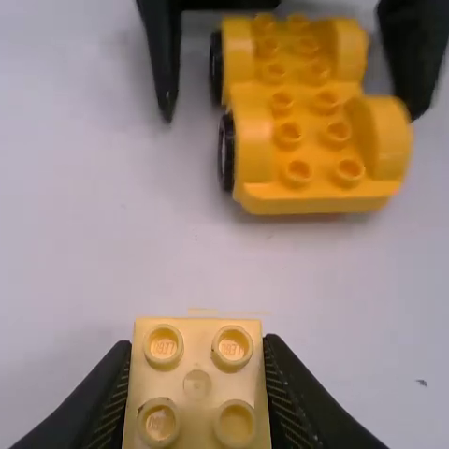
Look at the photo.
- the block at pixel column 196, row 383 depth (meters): 0.08
